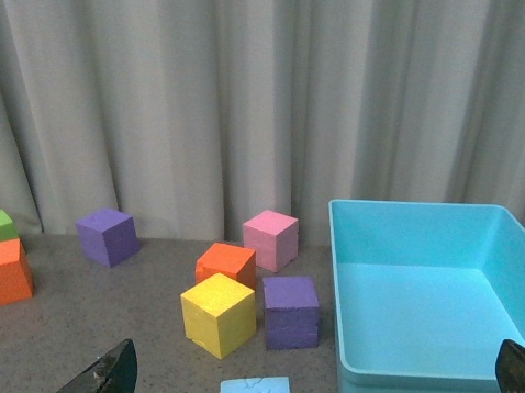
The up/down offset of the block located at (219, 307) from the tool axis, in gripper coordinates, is 214 millimeters down.
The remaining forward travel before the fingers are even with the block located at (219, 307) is 299 millimeters.
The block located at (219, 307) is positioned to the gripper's left.
